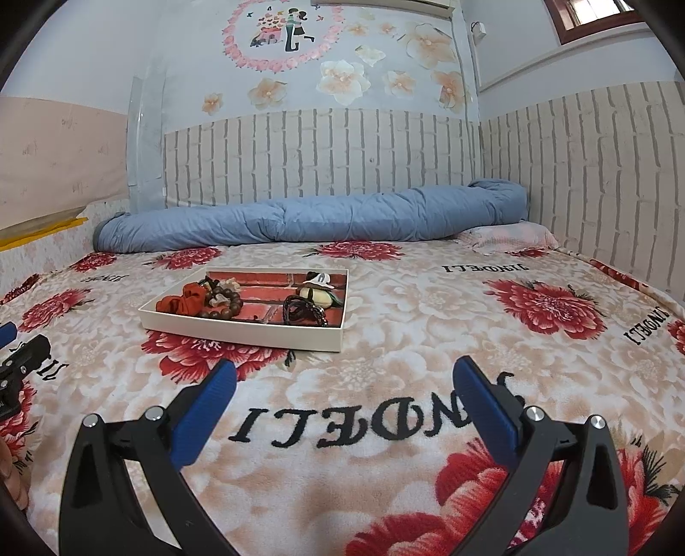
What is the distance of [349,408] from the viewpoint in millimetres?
228

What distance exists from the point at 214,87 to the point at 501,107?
155.2 centimetres

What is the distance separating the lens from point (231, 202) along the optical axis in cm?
128.4

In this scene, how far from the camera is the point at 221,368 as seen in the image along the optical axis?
97 mm

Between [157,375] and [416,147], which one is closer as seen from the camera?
[157,375]

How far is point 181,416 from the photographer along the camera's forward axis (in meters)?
0.065

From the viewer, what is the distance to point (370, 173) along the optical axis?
128.4 centimetres

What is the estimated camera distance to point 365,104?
1.155 metres

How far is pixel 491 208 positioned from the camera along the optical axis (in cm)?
85.8

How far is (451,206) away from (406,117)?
2.193ft

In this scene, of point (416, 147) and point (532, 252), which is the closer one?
point (532, 252)

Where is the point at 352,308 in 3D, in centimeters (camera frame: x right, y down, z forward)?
(1.4, 4.5, 43.2)

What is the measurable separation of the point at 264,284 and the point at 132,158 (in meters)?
1.414

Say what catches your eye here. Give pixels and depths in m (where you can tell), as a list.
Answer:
- brown wooden bead bracelet [224,310]
- pale trinket [317,295]: 0.415 m
- pink pillow [509,237]: 0.812 m

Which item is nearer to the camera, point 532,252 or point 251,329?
point 251,329

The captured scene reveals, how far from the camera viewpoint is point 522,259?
2.301 ft

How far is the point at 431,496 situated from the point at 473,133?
162.8cm

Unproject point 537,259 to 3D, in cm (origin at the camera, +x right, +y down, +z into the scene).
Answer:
(64.6, -7.0, 70.7)
